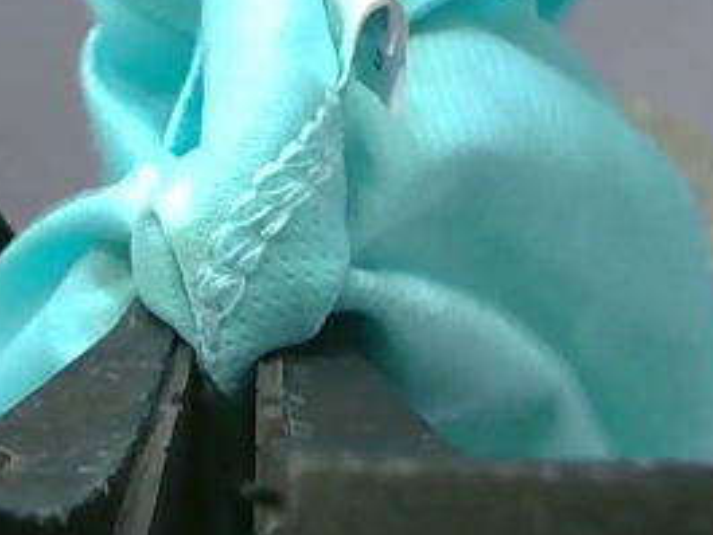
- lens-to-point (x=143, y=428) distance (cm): 8.2
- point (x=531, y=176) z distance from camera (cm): 13.0
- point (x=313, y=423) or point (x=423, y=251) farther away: point (x=423, y=251)
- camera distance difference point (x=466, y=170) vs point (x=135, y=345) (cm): 2.4
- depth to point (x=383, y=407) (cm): 8.8
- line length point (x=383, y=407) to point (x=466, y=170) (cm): 4.5
